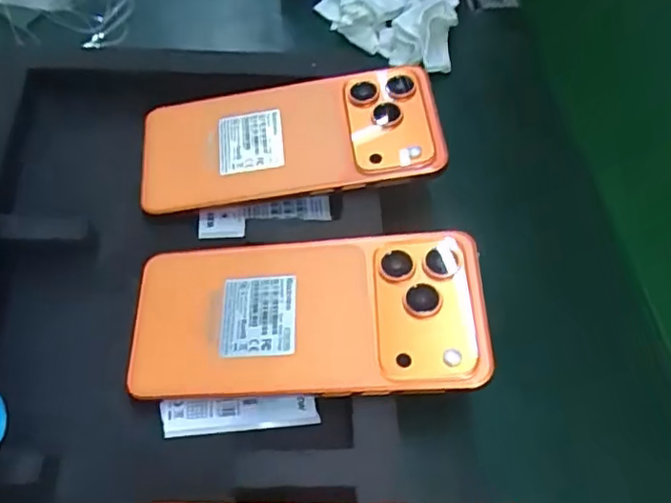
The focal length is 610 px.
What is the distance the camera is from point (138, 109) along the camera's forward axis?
35.4 cm

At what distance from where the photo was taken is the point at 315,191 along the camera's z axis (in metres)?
0.321

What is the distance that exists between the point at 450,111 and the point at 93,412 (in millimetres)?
333

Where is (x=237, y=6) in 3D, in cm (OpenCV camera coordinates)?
(-7.8, -19.5, 48.3)

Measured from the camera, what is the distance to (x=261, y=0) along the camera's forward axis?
481 mm

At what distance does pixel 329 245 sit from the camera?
0.303 meters

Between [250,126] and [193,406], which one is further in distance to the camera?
[250,126]

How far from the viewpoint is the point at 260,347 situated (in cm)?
28.0

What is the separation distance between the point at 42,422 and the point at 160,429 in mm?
52

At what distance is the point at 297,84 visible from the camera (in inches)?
13.81

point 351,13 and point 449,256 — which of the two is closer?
point 449,256

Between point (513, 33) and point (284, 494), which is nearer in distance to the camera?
point (284, 494)

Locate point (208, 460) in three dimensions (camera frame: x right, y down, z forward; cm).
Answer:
(-5.7, 9.3, 27.0)

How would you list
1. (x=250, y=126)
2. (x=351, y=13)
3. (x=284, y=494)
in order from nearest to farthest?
(x=284, y=494)
(x=250, y=126)
(x=351, y=13)

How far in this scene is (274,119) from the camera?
342mm

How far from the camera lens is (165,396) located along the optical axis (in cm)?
27.4

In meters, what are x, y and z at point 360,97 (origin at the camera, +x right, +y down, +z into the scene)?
(0.014, -0.085, 0.341)

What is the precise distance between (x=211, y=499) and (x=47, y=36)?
0.307 metres

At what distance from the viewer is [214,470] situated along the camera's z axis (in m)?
0.265

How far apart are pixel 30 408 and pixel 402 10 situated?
32.8 centimetres

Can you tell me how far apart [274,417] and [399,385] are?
0.063 metres

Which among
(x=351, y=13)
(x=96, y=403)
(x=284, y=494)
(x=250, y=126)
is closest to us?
(x=284, y=494)

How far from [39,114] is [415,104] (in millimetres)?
216
